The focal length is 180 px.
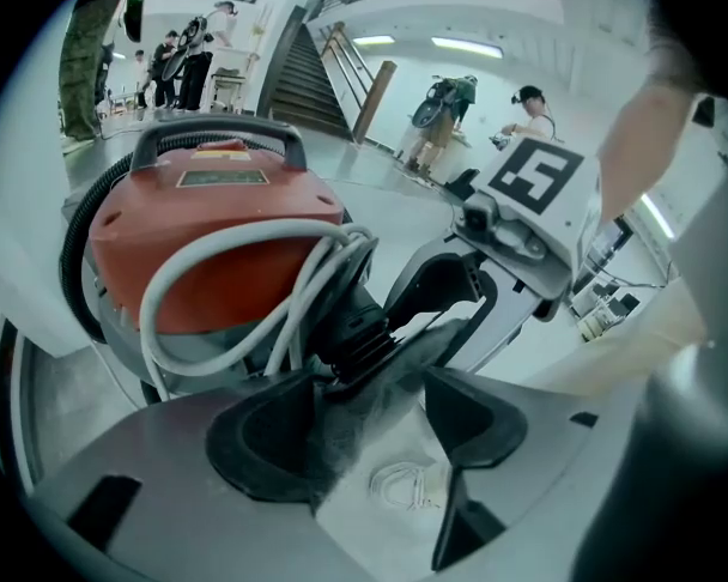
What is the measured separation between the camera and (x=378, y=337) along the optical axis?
0.12 meters

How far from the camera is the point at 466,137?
6.456ft

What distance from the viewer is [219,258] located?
0.07m

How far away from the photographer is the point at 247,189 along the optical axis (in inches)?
3.36

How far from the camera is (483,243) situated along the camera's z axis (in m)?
0.12

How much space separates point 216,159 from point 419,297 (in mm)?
230

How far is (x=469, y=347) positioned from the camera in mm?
105

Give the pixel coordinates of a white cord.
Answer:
(220,256)

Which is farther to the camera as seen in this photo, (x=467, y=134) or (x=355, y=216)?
(x=467, y=134)

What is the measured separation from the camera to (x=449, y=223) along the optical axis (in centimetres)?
96.4

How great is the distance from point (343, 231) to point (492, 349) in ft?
0.37

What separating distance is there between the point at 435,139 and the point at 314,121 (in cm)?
166.6

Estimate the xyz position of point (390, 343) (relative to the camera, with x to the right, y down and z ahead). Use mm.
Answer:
(18, 35, 119)

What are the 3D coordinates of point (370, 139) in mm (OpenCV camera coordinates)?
(140, -3415, 3309)

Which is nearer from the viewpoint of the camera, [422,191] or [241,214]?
[241,214]

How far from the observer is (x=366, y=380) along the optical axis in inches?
4.38

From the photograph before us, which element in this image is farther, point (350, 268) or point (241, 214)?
point (350, 268)

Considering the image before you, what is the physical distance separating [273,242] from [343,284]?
46 mm
